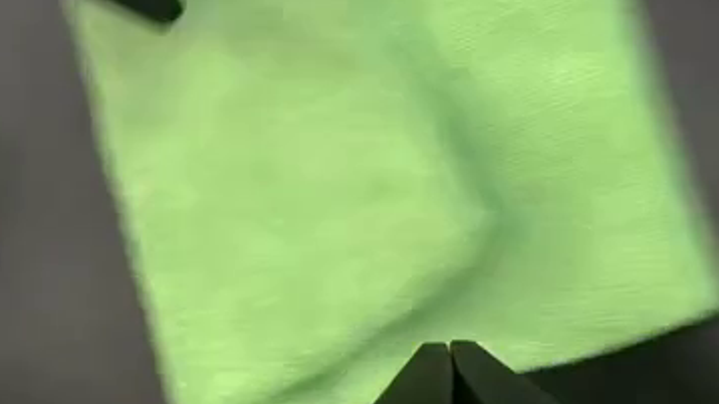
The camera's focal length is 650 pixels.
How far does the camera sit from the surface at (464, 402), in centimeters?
8.2
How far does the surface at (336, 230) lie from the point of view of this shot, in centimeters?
20.9
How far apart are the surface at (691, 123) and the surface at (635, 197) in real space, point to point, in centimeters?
2.5
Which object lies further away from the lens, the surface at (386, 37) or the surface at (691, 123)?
surface at (386, 37)
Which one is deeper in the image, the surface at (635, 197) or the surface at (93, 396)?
surface at (93, 396)
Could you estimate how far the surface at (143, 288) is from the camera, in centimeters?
23.5
